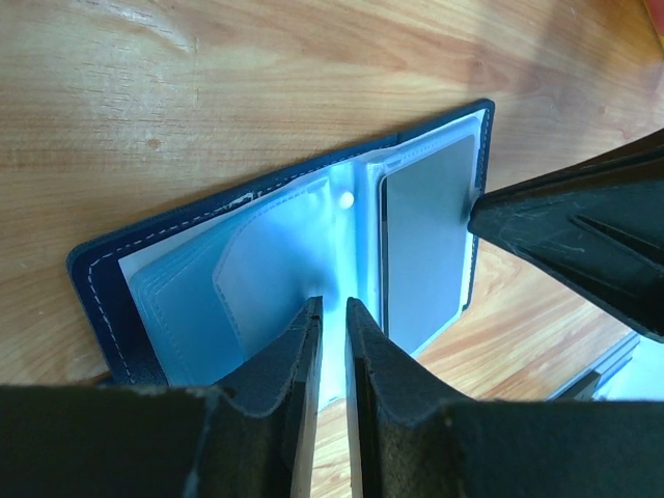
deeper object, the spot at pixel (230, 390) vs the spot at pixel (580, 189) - The spot at pixel (580, 189)
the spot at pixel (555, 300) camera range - 33.2 centimeters
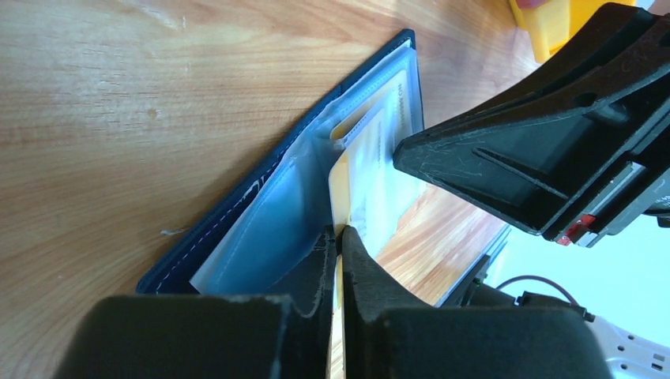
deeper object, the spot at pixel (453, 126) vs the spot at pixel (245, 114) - The spot at pixel (453, 126)
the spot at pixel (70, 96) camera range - 7.1 centimeters
